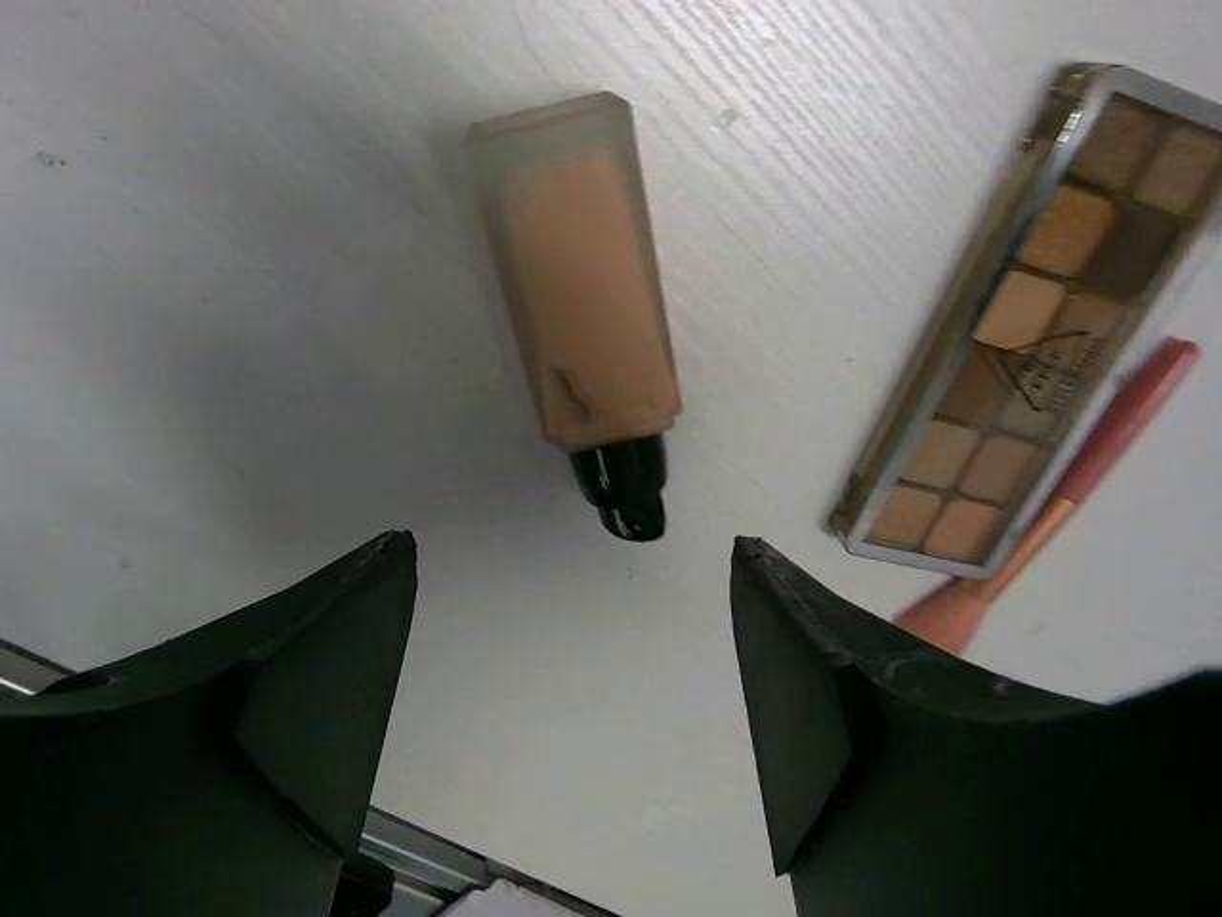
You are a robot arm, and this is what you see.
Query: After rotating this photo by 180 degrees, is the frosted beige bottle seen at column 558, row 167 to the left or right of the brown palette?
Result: right
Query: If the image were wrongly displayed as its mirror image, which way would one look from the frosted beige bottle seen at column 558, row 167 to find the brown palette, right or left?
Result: left
